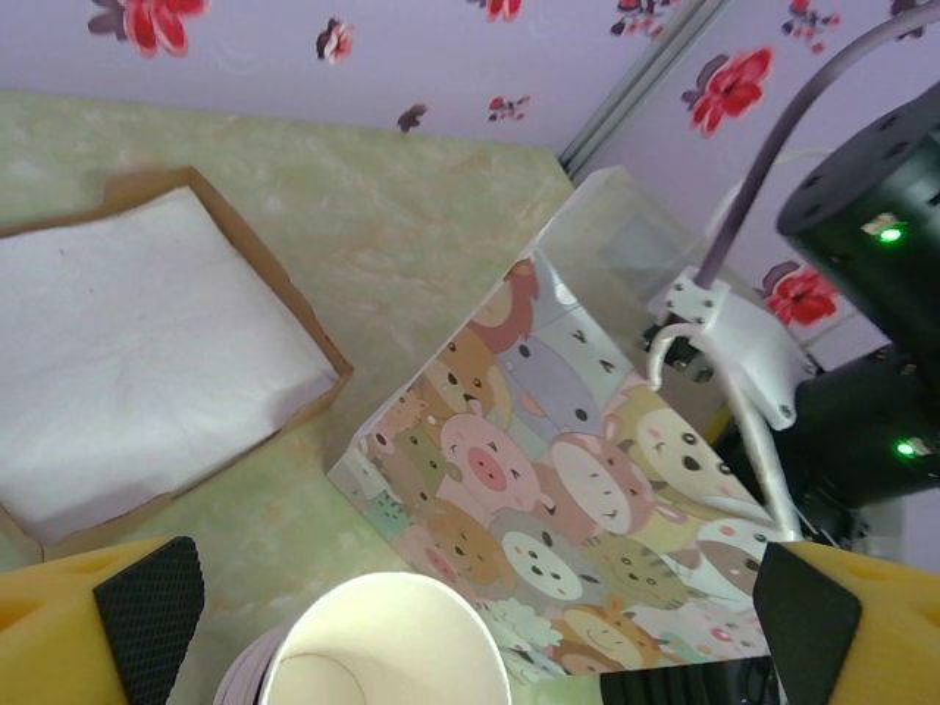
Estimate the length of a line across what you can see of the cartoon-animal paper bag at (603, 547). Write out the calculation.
Physical span ~ 20.2 cm
Edges: (430, 360), (707, 660)
Span in pixels = sqrt((707 - 430)**2 + (660 - 360)**2) = 408 px
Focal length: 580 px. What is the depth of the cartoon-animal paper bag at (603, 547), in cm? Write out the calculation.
Depth = focal length * physical span / span in pixels = 580 * 20.2 / 408 = 28.7 cm
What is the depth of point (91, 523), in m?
0.310
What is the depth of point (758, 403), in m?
0.241
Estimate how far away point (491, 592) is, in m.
0.358
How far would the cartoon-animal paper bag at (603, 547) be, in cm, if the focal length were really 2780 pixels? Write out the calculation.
Depth = focal length * physical span / span in pixels = 2780 * 20.2 / 408 = 137.6 cm
